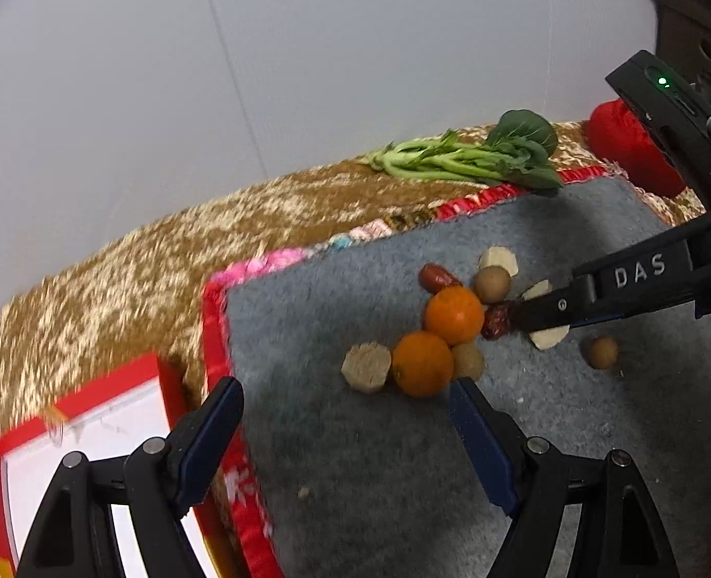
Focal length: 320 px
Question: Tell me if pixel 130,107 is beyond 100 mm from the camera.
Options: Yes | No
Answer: Yes

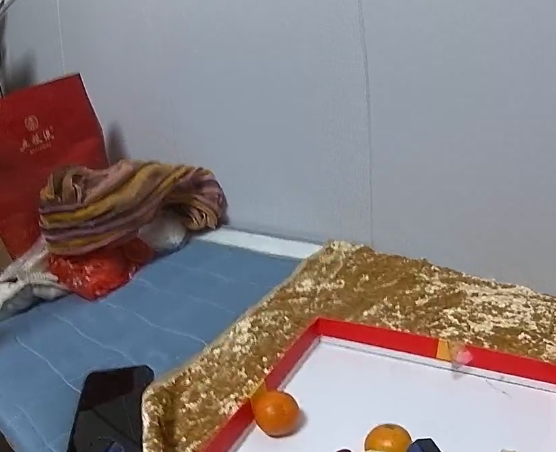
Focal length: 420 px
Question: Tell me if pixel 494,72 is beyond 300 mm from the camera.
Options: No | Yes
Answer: Yes

